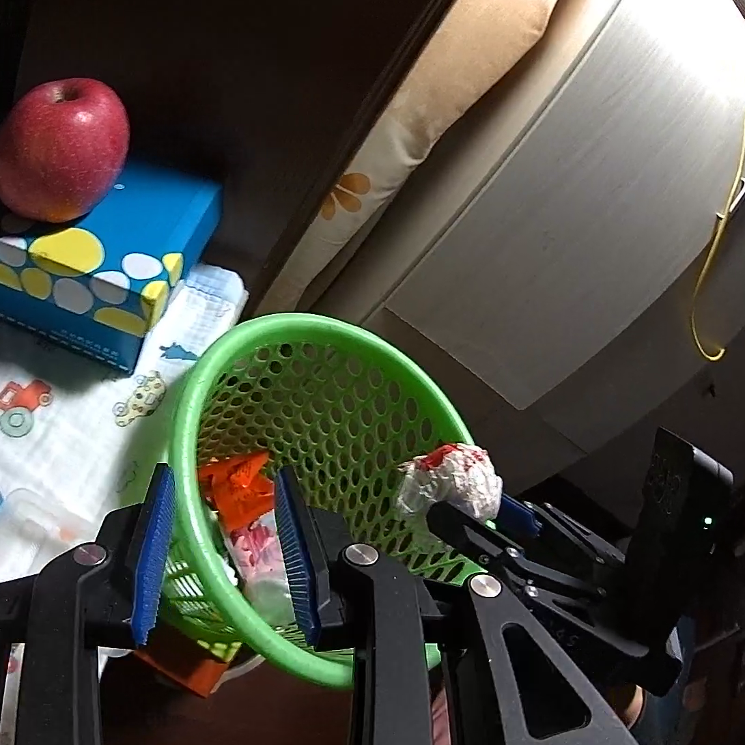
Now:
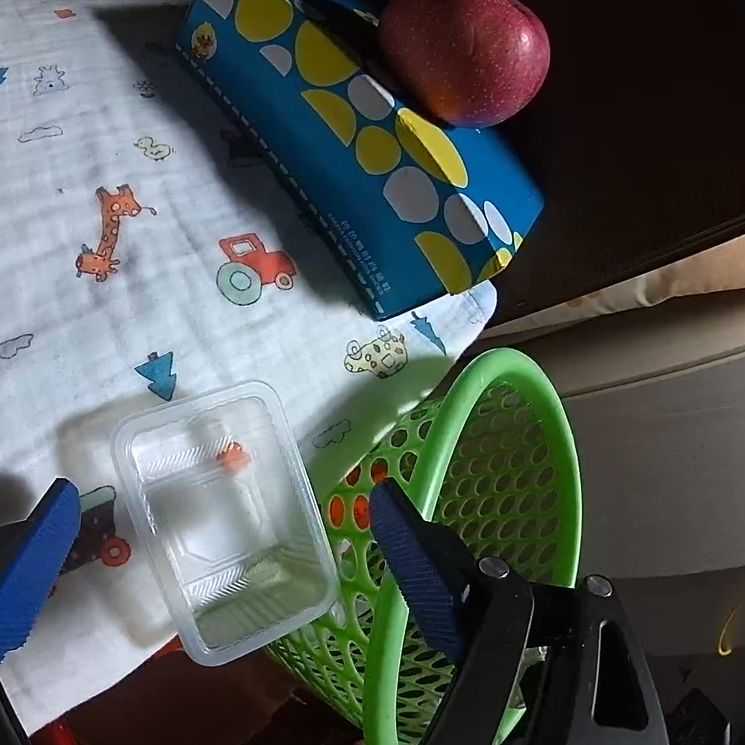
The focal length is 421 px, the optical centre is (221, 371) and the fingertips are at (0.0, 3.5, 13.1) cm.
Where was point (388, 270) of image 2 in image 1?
[105, 344]
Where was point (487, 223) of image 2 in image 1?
[128, 277]
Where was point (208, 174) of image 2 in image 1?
out of view
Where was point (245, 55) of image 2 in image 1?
out of view
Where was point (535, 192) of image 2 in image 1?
[202, 186]
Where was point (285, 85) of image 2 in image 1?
out of view
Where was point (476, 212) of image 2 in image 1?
[114, 277]
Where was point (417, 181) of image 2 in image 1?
[68, 286]
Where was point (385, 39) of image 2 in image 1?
[1, 197]
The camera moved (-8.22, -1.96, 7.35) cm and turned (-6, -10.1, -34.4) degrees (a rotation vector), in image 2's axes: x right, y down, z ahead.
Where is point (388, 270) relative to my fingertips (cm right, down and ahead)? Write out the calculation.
In image 1: (105, 344)
Lens distortion: too large to triangulate
Estimated depth ~ 19.3 cm
Right of the camera ~ 8.3 cm
Down from the camera ~ -5.0 cm
From the fingertips = (right, down, depth) - fingertips = (8.3, -5.0, 19.3) - (0.0, 3.5, 13.1) = (8.3, -8.5, 6.2) cm
Between the fingers? no
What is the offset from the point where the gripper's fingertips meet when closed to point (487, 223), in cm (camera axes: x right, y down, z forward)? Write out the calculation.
In image 1: (128, 277)
Lens distortion: too large to triangulate
Estimated depth ~ 14.4 cm
Right of the camera ~ 11.3 cm
Down from the camera ~ -6.3 cm
From the fingertips = (right, down, depth) - fingertips = (11.3, -6.3, 14.4) - (0.0, 3.5, 13.1) = (11.3, -9.8, 1.3) cm
Between the fingers? no
